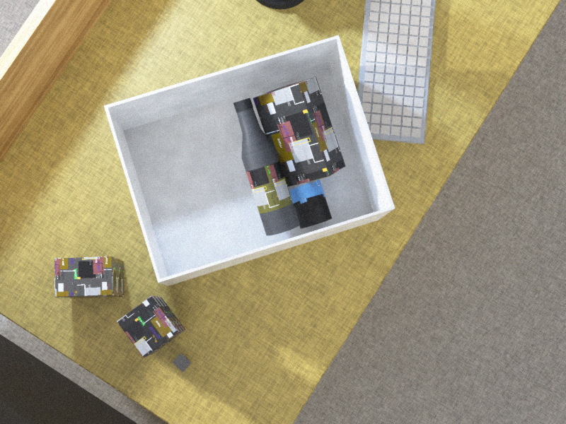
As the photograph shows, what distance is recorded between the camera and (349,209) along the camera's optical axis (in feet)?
6.323

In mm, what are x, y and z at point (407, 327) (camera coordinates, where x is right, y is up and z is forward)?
(335, -310, 2828)

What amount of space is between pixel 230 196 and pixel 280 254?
13.8cm

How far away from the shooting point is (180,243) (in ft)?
6.270

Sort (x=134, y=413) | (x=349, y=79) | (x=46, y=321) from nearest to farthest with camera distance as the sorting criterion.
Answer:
(x=349, y=79) < (x=46, y=321) < (x=134, y=413)

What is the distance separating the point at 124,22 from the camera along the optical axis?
1949 mm

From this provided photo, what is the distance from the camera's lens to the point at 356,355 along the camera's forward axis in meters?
2.816

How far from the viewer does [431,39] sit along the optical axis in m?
1.951

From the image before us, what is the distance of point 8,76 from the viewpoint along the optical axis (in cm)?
168.3

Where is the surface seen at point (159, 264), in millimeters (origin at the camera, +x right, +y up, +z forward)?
(-209, -89, 1783)

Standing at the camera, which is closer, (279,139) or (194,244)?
(279,139)

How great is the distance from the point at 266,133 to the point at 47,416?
80.8 cm

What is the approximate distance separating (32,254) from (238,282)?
0.374 m

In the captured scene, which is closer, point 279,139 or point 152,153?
point 279,139

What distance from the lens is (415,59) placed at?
1.943m

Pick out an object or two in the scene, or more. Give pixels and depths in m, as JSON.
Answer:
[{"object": "block", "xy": [182, 362], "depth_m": 1.878}]

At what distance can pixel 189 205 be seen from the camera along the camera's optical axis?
1.918 m

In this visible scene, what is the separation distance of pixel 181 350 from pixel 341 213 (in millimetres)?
381
